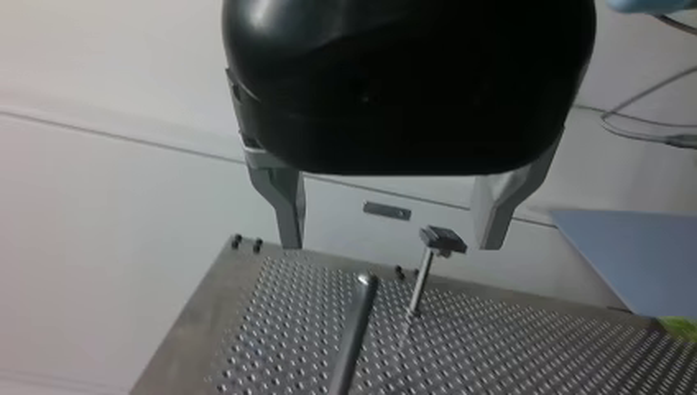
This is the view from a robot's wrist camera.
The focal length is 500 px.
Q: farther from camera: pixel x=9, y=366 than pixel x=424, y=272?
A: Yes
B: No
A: A
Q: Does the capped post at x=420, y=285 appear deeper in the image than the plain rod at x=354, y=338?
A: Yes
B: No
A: A
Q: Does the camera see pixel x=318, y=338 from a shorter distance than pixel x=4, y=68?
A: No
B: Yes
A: B
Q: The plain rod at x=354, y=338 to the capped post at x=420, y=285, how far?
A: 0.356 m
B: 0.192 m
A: A
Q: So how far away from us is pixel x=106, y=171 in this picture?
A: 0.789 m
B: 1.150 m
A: B
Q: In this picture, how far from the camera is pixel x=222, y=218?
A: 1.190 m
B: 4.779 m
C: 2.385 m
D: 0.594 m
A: A
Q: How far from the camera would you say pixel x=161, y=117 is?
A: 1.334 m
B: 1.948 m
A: A
